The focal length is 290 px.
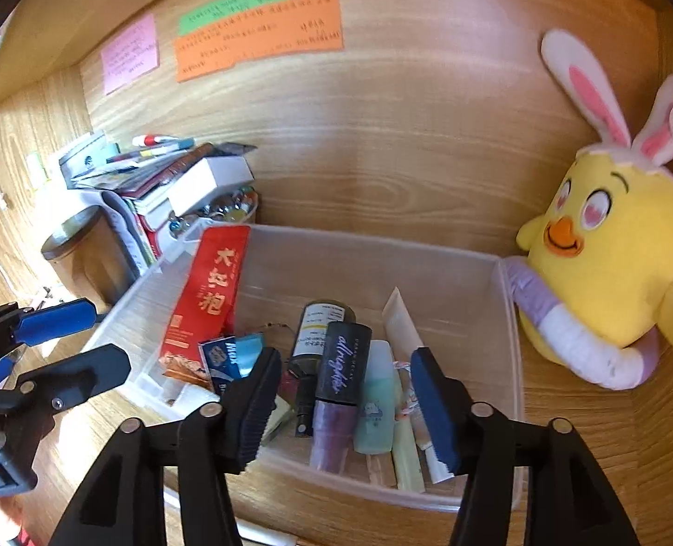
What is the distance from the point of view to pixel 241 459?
0.061m

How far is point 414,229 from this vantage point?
0.303 meters

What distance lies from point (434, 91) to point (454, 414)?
248 mm

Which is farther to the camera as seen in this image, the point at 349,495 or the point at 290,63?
the point at 290,63

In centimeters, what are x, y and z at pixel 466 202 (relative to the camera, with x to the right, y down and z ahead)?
(13.1, -7.2, 26.5)

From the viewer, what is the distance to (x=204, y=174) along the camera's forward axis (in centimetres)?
25.3

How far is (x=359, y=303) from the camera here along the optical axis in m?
0.245

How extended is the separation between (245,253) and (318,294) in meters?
0.074

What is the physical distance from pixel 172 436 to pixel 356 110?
27.6 centimetres

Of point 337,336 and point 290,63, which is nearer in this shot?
point 337,336

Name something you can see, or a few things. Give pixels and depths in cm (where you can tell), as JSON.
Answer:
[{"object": "purple-black spray bottle", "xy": [340, 384], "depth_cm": 13.9}, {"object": "red tea pouch", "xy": [205, 296], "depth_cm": 21.1}, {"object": "teal bottle", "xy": [377, 407], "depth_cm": 14.7}, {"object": "clear plastic bin", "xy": [507, 347]}, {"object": "yellow chick plush", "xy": [614, 264]}, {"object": "dark green bottle", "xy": [315, 333], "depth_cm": 18.1}]

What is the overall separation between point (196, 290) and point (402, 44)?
10.79 inches

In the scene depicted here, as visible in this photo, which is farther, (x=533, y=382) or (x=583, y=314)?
(x=533, y=382)

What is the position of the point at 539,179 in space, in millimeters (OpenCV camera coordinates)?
(196, -93, 217)

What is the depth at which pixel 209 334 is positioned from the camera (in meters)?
0.191

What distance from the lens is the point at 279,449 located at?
161 millimetres

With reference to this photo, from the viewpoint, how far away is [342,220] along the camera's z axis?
32.2cm

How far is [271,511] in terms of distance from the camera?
12.9 centimetres
